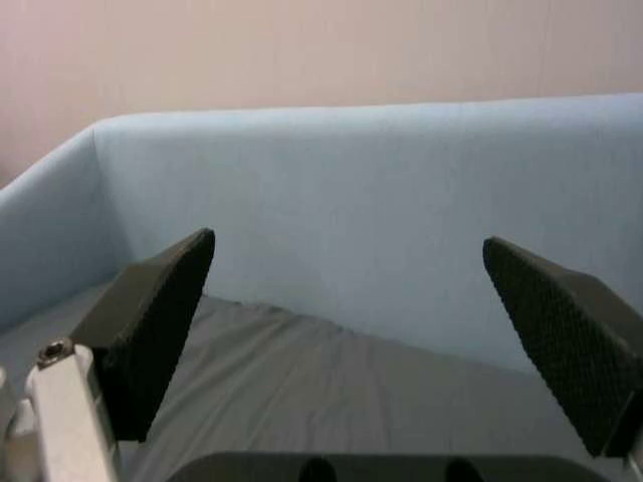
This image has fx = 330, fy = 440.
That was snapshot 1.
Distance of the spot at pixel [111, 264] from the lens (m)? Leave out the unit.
0.953
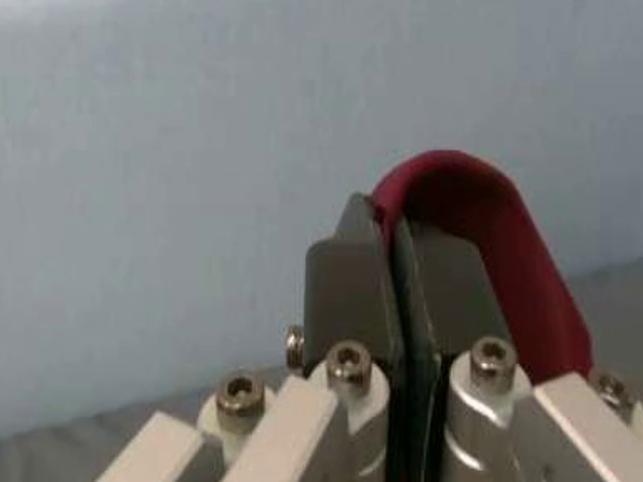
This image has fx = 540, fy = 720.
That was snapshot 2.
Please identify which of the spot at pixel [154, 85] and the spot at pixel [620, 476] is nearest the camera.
spot at pixel [620, 476]
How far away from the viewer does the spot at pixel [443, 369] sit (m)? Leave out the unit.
0.097
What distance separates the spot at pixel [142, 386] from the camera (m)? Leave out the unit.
0.638
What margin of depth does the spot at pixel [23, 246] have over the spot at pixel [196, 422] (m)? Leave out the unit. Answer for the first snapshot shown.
0.293
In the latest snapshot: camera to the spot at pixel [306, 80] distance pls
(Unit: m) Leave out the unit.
0.541
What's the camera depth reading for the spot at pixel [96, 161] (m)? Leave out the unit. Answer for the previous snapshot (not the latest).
0.897
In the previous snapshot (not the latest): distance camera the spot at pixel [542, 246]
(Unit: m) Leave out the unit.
0.564
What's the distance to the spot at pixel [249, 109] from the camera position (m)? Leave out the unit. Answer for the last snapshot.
0.541
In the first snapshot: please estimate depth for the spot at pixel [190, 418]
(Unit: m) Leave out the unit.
0.492
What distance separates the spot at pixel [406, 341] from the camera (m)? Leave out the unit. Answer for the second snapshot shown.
0.107
